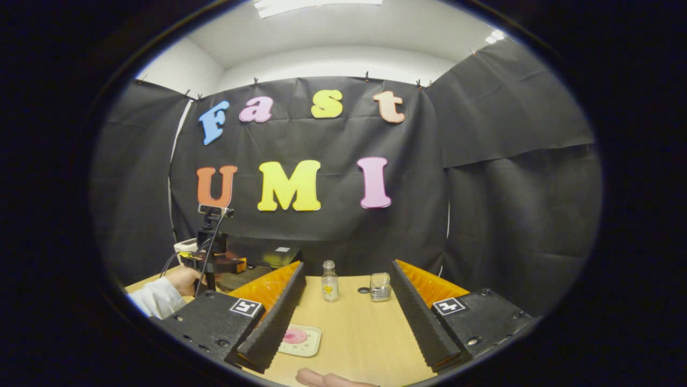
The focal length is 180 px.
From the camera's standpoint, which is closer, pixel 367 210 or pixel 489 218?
pixel 489 218

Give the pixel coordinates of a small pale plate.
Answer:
(299, 338)

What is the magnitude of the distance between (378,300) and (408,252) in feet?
1.358

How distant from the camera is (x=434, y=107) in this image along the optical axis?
2.980 ft

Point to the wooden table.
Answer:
(353,328)

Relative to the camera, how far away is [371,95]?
96.2 centimetres

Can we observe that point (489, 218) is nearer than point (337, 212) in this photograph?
Yes

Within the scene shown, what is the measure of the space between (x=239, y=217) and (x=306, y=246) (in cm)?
42.2

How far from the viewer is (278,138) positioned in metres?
0.894

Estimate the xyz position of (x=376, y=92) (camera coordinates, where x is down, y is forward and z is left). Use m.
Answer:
(-0.813, 0.968, -0.218)

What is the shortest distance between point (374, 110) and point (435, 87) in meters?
0.521

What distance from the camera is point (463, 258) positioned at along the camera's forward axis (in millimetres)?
680

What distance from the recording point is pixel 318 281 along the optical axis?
2.310 feet

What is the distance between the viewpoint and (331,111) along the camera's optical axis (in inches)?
36.85

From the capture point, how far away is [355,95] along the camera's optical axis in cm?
95.8

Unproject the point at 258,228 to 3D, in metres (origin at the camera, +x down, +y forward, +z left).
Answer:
(0.190, 0.836, 0.464)

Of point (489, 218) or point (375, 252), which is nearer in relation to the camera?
point (489, 218)

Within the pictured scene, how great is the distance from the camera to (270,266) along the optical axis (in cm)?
46.1

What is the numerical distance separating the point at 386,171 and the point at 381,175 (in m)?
0.039

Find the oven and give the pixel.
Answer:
(269, 257)
